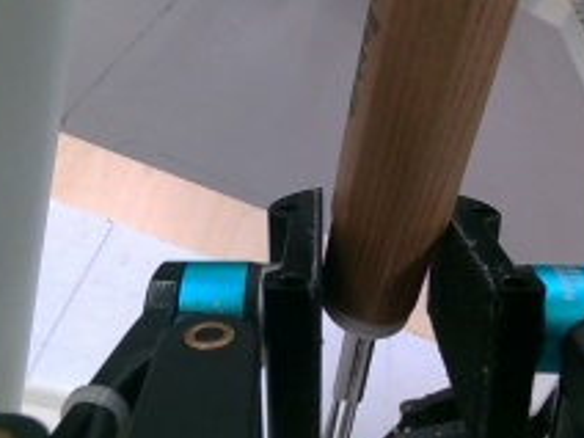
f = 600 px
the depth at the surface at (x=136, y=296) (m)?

Around 0.45 meters

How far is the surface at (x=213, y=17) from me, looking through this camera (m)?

Around 2.01 meters

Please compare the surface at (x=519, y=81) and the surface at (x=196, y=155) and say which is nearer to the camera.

The surface at (x=196, y=155)

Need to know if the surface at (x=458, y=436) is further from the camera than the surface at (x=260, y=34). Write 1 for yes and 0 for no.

0

